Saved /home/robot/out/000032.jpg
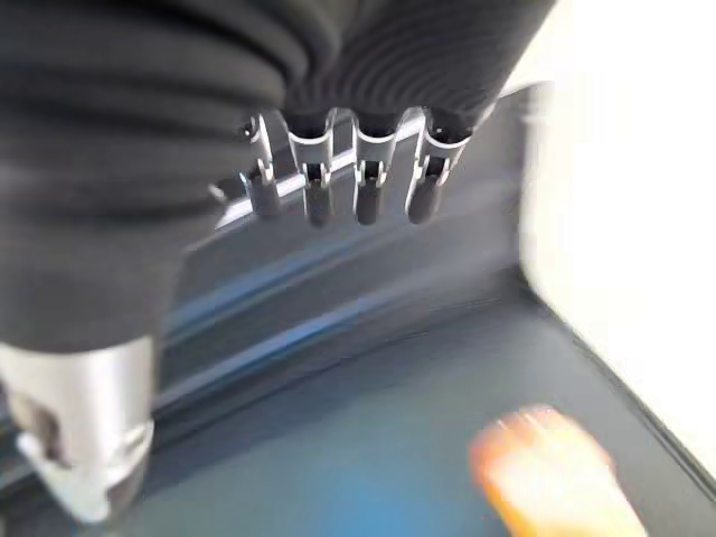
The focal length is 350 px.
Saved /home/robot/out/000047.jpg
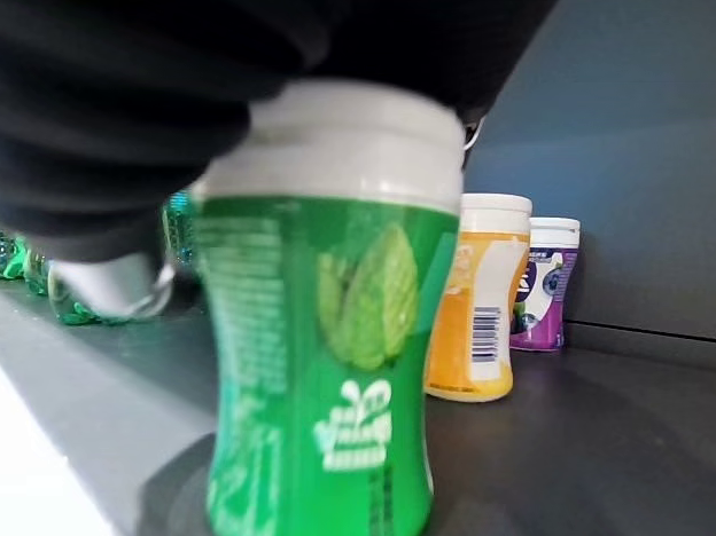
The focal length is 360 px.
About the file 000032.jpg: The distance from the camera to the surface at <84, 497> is 12 cm.
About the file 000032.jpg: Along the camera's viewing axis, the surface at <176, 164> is 6 cm out.
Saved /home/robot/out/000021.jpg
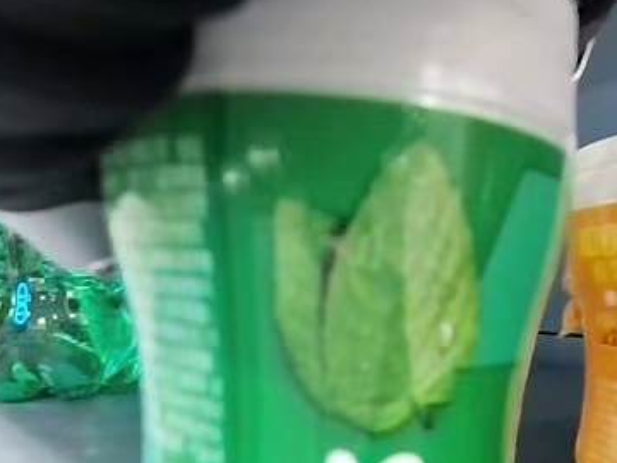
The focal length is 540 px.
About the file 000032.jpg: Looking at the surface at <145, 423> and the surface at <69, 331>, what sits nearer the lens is the surface at <69, 331>.
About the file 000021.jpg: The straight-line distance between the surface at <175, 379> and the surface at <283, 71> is 3 cm.
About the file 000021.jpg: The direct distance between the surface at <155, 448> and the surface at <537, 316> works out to 5 cm.
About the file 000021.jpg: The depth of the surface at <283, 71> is 5 cm.
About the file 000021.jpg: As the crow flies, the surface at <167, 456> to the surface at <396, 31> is 5 cm.
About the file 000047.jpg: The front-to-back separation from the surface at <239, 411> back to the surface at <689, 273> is 21 cm.
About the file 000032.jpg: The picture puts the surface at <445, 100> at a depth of 8 cm.
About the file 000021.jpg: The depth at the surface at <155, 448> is 6 cm.
